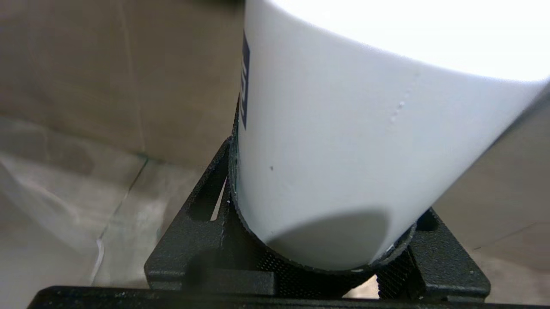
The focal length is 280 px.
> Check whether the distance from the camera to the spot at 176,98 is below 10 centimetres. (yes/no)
no
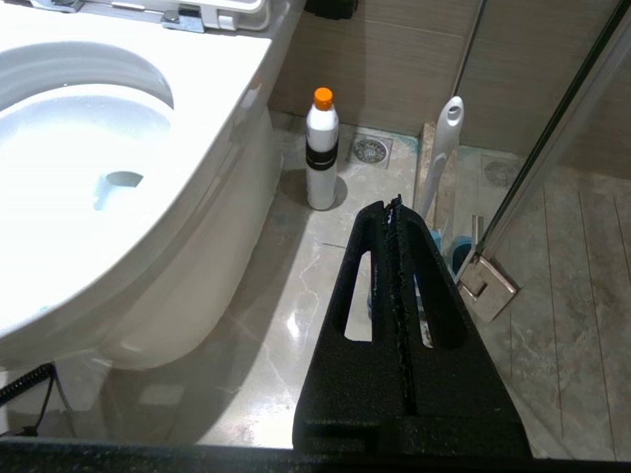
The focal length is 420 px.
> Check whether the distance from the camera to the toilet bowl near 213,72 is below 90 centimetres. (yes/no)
yes
